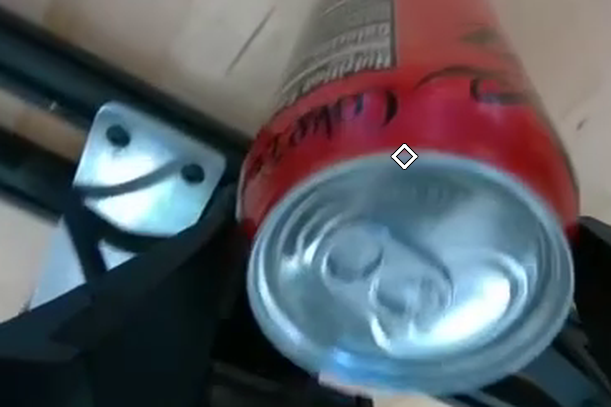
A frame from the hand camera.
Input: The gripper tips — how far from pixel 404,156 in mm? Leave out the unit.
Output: 36
